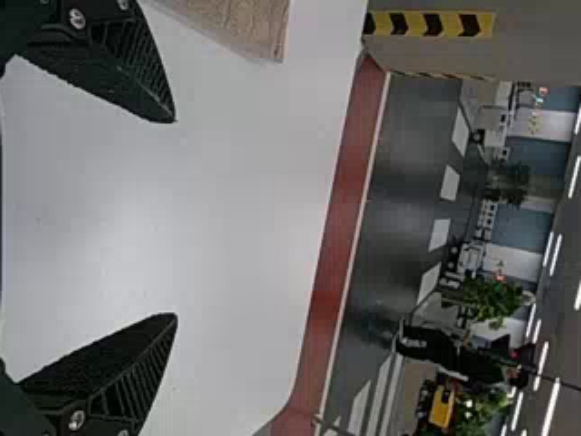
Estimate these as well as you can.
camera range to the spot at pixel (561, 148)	36 ft
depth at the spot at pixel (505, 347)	19 ft
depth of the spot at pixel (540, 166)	38 ft
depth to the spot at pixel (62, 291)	1 ft
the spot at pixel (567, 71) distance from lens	7 ft
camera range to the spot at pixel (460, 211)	29 ft
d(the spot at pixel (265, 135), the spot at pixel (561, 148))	44 ft
